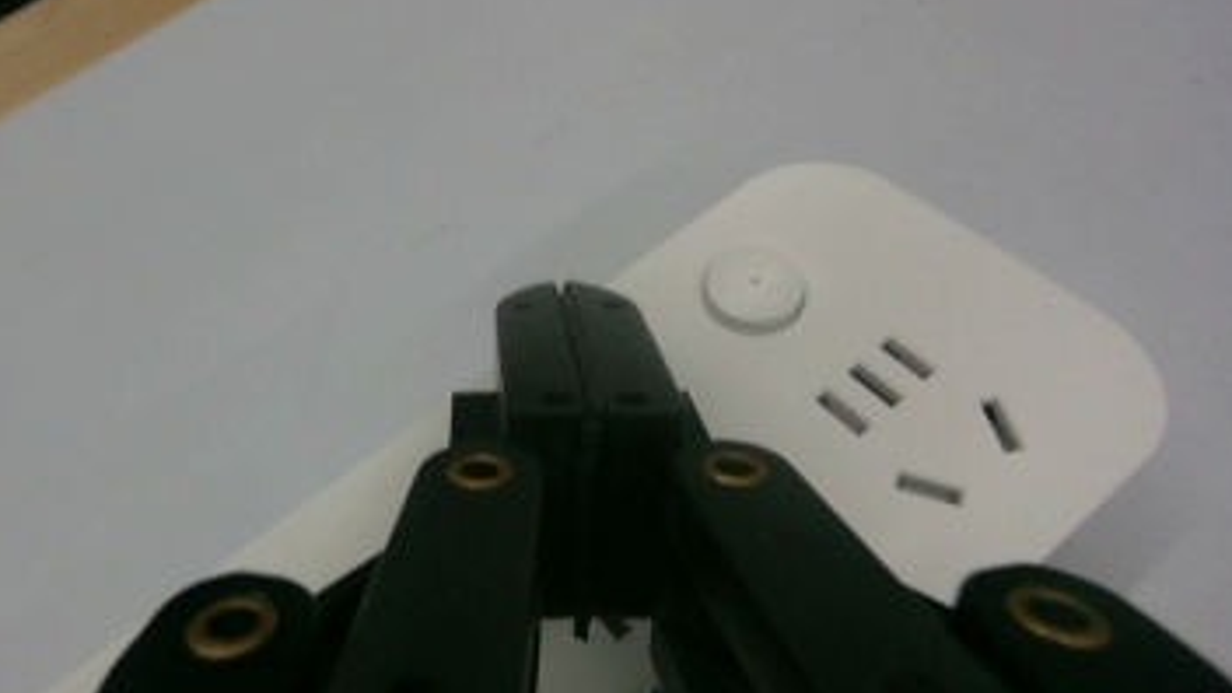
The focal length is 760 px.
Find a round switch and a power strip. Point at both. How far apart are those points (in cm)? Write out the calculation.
Round switch: pixel (754, 281), depth ~ 11.7 cm
Power strip: pixel (873, 348), depth ~ 11.0 cm
Difference across the image ~ 1.9 cm
Depth difference = 11.7 - 11.0 = 0.7 cm
Distance = sqrt(difference across the image**2 + depth difference**2) = sqrt(1.9**2 + 0.7**2) = 2.0 cm
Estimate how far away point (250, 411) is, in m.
0.159
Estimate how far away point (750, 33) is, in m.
0.193
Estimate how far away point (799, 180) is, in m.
0.128
